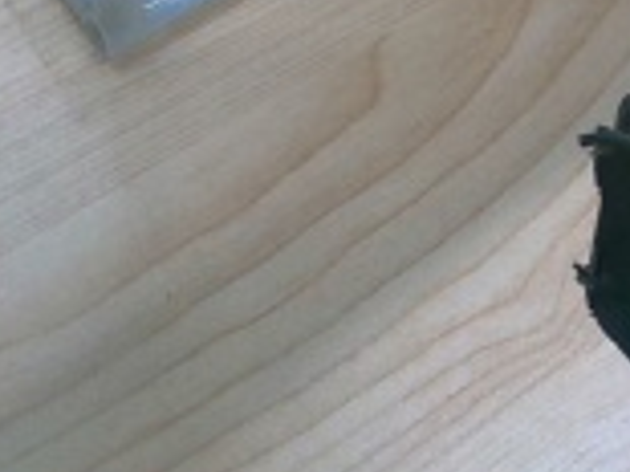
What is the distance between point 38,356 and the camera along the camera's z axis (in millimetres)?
174

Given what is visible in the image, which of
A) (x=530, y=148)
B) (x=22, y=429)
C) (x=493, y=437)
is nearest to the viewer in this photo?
(x=22, y=429)

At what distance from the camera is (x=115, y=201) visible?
18.7cm

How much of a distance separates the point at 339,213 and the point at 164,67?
0.052m

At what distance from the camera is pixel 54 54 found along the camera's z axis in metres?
0.193

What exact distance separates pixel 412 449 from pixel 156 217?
72 millimetres

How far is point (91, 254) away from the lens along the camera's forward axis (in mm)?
182

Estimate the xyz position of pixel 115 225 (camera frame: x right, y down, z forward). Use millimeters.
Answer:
(-43, -2, 185)

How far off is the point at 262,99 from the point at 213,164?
20 millimetres

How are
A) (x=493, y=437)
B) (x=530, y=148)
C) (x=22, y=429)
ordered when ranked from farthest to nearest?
(x=530, y=148) > (x=493, y=437) > (x=22, y=429)

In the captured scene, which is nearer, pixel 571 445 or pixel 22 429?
pixel 22 429

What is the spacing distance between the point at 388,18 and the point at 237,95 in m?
0.044

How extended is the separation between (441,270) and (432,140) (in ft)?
0.102

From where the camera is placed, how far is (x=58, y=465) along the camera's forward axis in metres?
0.170

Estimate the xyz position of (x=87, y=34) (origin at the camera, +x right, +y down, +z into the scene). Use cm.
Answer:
(-5.2, -4.6, 19.6)

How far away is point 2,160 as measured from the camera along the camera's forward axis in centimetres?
18.4

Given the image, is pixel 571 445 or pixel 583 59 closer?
pixel 571 445

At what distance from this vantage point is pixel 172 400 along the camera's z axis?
0.178 m

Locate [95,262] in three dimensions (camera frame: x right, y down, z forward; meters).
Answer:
(-0.046, 0.005, 0.182)

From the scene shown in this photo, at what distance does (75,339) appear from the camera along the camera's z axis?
0.177 m

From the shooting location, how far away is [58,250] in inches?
7.13

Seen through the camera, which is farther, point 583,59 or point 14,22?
point 583,59

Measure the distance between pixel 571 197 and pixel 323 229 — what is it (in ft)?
0.198
